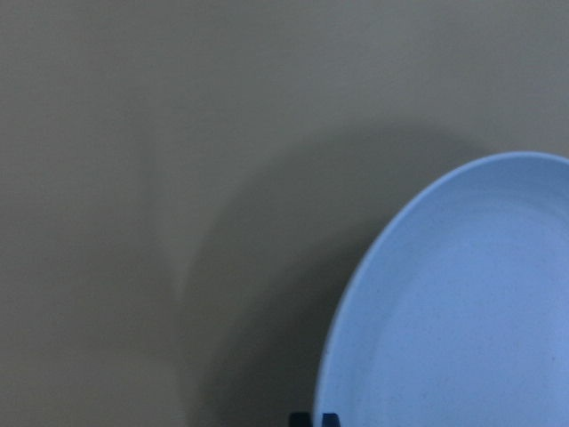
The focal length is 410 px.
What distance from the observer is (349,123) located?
0.701 feet

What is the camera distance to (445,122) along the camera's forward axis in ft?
0.751

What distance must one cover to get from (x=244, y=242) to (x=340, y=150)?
68 millimetres

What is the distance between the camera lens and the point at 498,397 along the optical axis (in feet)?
0.657

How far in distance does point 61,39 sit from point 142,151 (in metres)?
0.059

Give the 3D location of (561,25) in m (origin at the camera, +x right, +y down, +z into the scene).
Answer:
(0.170, -0.117, 0.252)

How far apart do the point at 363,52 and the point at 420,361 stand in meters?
0.156

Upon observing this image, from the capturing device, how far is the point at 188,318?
0.192 metres

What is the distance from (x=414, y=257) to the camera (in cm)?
19.0

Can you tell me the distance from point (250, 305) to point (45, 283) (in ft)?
0.294

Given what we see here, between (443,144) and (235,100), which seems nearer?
(235,100)

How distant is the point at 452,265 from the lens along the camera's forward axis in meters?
0.197

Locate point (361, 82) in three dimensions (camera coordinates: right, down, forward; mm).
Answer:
(40, -70, 216)

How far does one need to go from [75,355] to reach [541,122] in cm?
27.9

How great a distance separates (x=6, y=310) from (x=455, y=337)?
0.657 feet

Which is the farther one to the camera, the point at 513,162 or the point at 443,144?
the point at 443,144

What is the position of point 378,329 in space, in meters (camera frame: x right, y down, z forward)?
(0.042, 0.051, 0.184)

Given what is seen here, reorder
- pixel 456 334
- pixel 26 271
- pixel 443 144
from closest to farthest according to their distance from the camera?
pixel 26 271 → pixel 456 334 → pixel 443 144

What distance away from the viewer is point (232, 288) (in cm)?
19.7

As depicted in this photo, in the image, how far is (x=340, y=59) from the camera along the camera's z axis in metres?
0.213

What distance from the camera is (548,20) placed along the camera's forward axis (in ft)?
0.817

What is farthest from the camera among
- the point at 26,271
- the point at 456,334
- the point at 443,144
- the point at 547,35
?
the point at 547,35

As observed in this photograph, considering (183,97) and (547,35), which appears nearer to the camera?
(183,97)
